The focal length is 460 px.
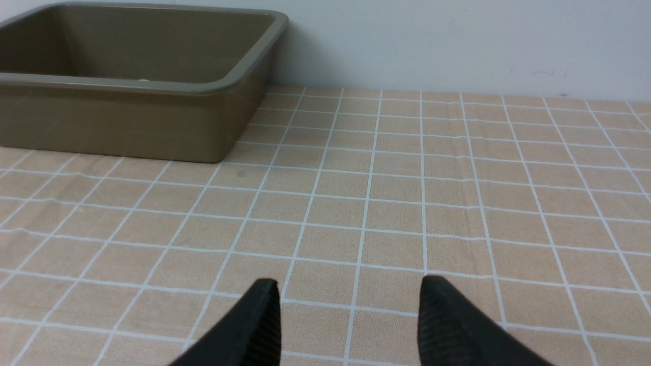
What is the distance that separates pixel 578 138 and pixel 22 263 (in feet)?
1.680

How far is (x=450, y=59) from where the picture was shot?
0.549 metres

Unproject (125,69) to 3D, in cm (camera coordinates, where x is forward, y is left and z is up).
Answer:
(58.1, 26.2, 15.3)

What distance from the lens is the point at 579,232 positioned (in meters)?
0.364

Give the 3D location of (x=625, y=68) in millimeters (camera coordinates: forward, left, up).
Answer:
(530, -333, 141)

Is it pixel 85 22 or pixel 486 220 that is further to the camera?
pixel 85 22

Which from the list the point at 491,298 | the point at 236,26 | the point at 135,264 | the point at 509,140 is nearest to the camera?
the point at 491,298

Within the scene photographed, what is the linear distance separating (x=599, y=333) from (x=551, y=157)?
0.208 m

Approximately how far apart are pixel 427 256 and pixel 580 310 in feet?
0.340

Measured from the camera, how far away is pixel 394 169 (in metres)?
0.435

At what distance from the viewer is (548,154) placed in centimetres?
45.6

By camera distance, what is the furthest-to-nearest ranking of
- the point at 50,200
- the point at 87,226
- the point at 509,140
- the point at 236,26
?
the point at 236,26
the point at 509,140
the point at 50,200
the point at 87,226

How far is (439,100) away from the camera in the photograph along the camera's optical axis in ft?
1.823

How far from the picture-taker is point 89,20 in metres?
0.557

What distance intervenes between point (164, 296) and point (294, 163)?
7.07 inches

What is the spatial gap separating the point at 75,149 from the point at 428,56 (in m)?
0.394

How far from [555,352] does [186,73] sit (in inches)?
19.49

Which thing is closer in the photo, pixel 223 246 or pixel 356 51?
pixel 223 246

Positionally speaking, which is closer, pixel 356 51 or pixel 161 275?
pixel 161 275

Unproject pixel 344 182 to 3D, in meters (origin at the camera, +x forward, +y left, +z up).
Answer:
(0.417, -0.008, 0.008)

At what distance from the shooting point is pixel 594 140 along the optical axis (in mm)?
479

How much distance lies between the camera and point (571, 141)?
477 millimetres

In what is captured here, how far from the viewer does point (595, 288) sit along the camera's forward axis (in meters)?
0.317
